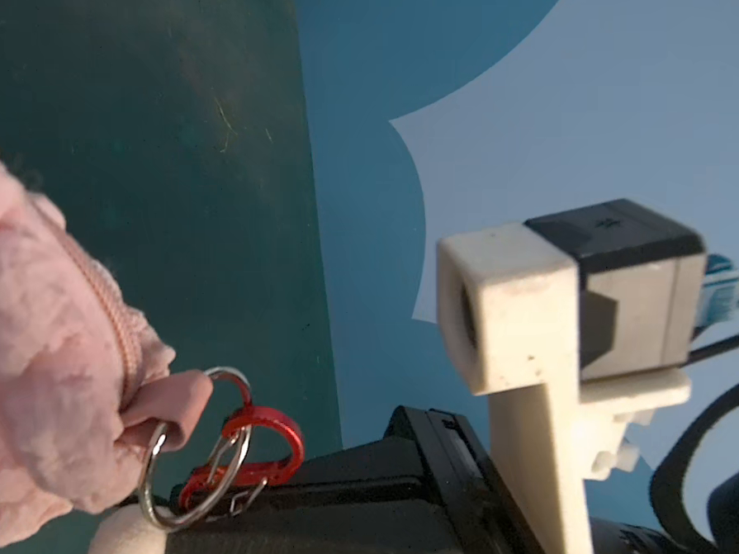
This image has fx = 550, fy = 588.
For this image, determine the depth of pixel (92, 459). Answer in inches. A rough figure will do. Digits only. 4
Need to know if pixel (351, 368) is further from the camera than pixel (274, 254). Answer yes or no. Yes
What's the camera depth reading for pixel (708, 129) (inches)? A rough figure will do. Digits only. 23
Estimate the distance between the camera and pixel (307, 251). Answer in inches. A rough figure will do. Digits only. 23
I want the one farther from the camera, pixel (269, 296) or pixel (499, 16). pixel (499, 16)
